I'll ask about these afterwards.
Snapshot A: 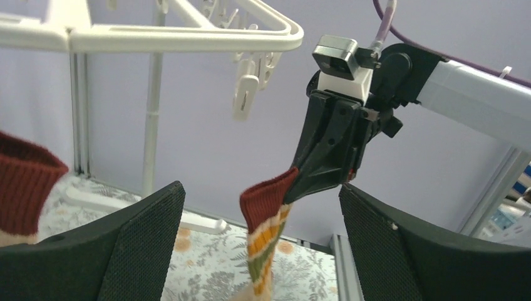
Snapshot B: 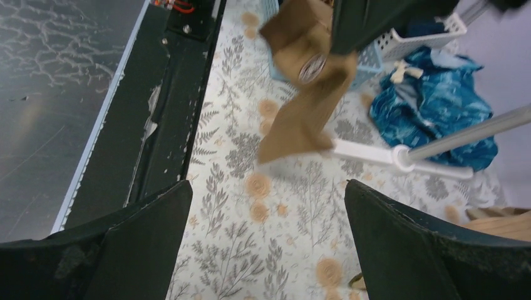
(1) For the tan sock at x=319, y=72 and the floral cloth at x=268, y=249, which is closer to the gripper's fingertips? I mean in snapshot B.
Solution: tan sock
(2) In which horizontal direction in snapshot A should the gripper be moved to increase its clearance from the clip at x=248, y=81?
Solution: right
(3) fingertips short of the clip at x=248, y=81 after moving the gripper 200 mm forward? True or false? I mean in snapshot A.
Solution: False.
